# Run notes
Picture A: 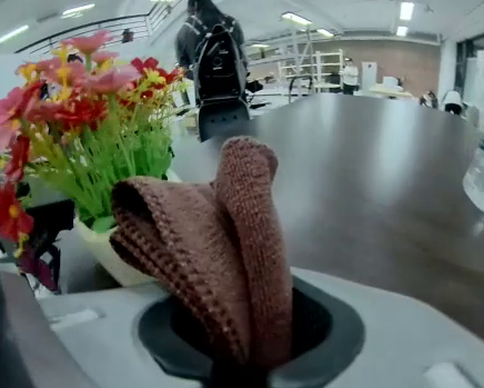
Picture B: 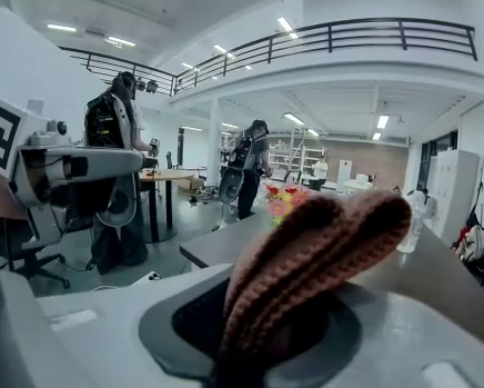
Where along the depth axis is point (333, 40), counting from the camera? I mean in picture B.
Estimated at 75.0 inches.
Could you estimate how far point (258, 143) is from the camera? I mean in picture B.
79.1 inches or so.
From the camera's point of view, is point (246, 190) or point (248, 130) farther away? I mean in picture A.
Point (248, 130), it's more distant.
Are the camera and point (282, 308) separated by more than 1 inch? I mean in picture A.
yes
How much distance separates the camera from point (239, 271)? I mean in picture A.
About 2.4 inches.
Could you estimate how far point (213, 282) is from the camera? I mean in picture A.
About 2.2 inches.
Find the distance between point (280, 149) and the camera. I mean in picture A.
Close to 11.9 inches.
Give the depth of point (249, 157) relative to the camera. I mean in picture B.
I'd estimate 77.9 inches.
